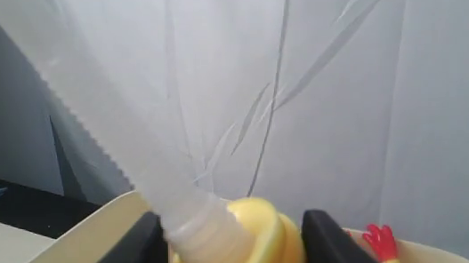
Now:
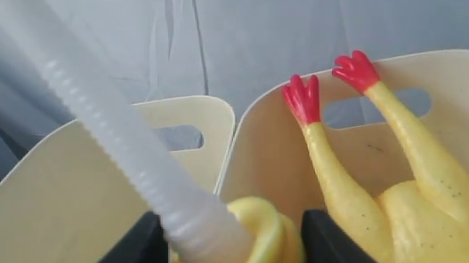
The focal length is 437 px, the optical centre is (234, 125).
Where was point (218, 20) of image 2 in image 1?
[283, 144]
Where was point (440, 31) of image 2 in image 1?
[460, 224]
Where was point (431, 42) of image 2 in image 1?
[450, 229]
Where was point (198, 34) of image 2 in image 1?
[263, 148]
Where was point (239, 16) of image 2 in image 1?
[301, 148]
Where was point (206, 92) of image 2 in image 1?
[250, 193]
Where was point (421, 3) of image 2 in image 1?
[450, 196]
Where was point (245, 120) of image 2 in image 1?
hidden
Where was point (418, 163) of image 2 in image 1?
out of view
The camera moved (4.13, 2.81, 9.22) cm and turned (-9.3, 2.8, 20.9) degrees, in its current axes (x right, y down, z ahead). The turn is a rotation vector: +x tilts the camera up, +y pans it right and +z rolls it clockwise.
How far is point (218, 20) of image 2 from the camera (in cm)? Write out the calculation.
Same point in image 1: (283, 144)
Lens distortion: small
With the camera's turn undone = (283, 144) rotated by (9.3, -2.8, -20.9) degrees = (253, 59)
Parallax in y = 59 − 20 = 39 px
Pixels from centre = 59 − 125 = -66 px
Depth = (focal length × move down − pixels from centre × move ahead) ÷ parallax = (437 × 2.81 − (-66) × 9.22) ÷ 39 = (1227.97 − (-608.52)) ÷ 39 = 1836.49 ÷ 39 = 47.1 cm
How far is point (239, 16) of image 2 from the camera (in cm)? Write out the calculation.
Same point in image 1: (301, 148)
Lens distortion: small
With the camera's turn undone = (301, 148) rotated by (9.3, -2.8, -20.9) degrees = (271, 57)
Parallax in y = 57 − 16 = 41 px
Pixels from centre = 57 − 125 = -68 px
Depth = (focal length × move down − pixels from centre × move ahead) ÷ parallax = (437 × 2.81 − (-68) × 9.22) ÷ 41 = (1227.97 − (-626.96)) ÷ 41 = 1854.93 ÷ 41 = 45.2 cm
